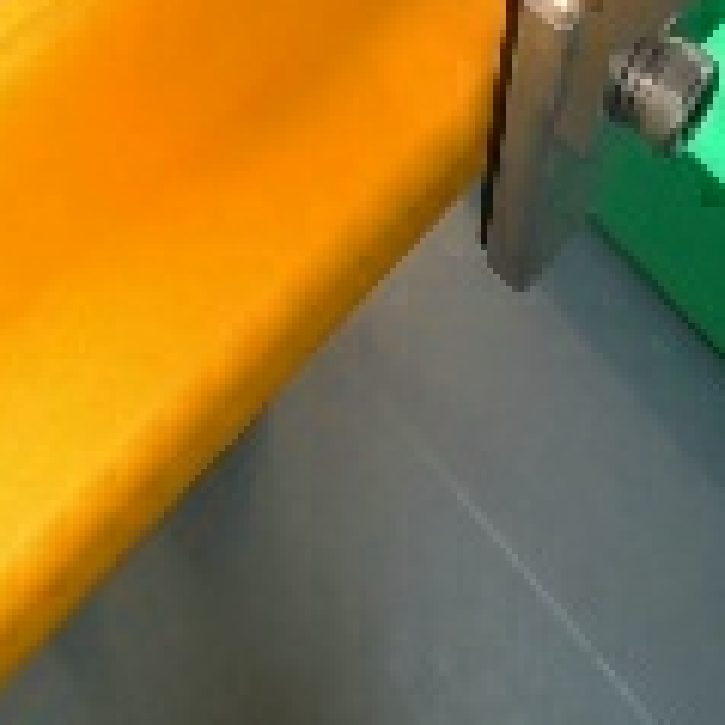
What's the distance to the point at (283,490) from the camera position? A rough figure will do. about 0.30m
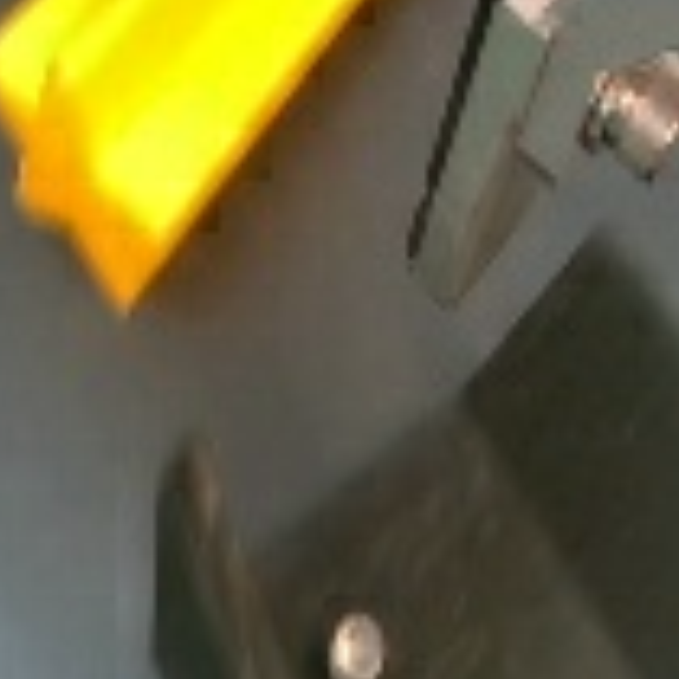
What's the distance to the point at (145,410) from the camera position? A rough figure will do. about 0.22m
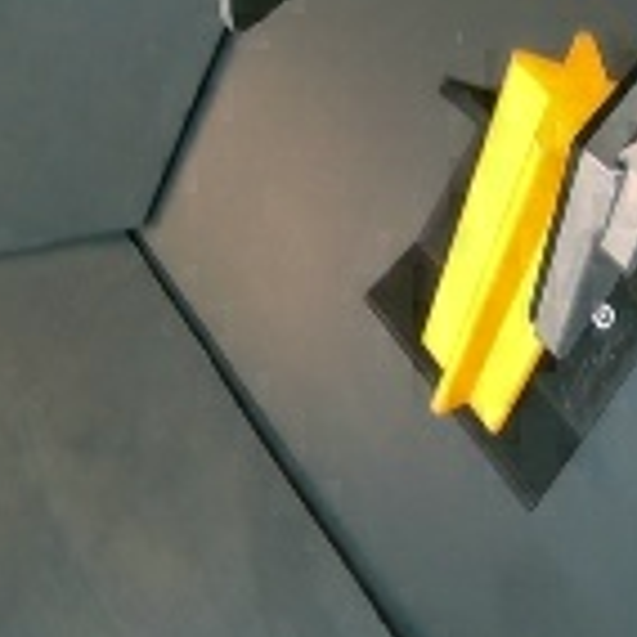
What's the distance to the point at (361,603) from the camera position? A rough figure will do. about 0.43m
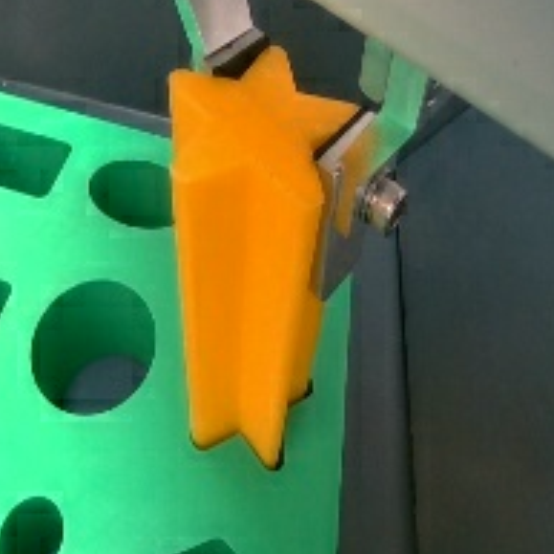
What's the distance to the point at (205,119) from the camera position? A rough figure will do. about 0.12m
